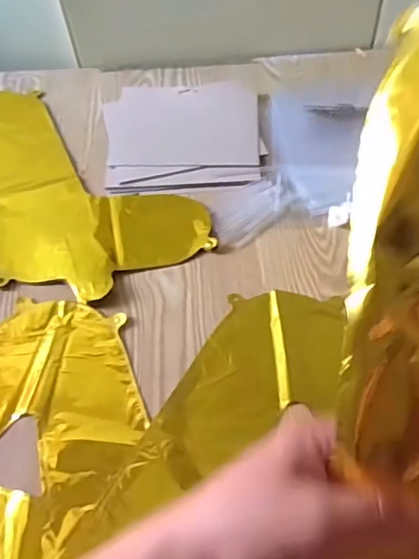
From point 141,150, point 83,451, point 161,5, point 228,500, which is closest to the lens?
point 228,500

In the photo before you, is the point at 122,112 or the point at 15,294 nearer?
the point at 15,294

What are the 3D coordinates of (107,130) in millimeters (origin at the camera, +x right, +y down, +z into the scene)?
(-139, -202, 699)

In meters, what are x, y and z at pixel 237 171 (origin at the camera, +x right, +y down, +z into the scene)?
(0.036, -0.133, 0.630)

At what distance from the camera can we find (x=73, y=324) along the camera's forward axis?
19.73 inches

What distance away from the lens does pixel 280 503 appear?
8.05 inches

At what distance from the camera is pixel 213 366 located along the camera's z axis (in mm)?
467

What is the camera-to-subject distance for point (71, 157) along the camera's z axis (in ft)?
2.206

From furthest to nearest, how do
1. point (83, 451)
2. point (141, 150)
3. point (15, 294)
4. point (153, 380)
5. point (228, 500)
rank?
point (141, 150) → point (15, 294) → point (153, 380) → point (83, 451) → point (228, 500)

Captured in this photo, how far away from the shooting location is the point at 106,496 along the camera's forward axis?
393mm

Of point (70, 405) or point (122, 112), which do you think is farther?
point (122, 112)

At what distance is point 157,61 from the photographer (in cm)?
79.3

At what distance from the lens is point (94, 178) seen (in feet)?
2.115

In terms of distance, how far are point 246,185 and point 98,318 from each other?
0.816 feet

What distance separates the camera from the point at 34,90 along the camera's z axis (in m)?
0.773

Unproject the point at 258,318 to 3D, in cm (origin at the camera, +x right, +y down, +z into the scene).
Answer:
(5.1, 4.0, 49.5)

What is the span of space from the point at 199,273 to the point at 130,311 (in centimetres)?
8.6

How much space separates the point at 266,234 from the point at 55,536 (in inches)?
14.53

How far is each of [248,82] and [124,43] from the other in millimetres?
193

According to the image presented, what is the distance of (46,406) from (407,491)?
0.336 m

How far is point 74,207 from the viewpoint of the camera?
0.612 m

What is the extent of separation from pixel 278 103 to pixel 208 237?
10.61 inches

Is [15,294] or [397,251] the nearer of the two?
[397,251]
